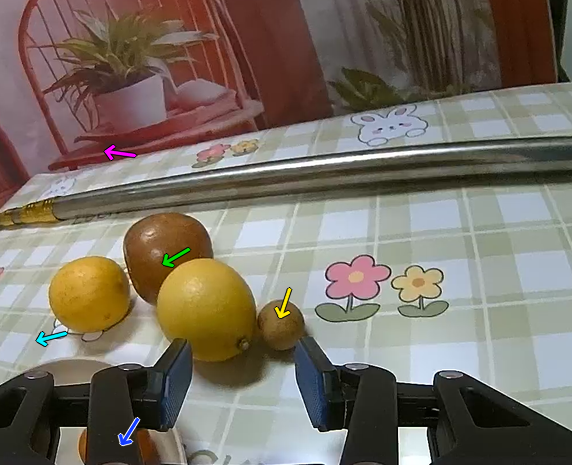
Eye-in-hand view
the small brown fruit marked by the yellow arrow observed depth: 0.23 m
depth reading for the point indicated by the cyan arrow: 0.31 m
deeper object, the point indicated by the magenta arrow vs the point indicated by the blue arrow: The point indicated by the magenta arrow
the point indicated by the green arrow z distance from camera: 0.26 m
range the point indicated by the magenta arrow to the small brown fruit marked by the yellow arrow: 0.68 m
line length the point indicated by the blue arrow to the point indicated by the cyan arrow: 0.30 m
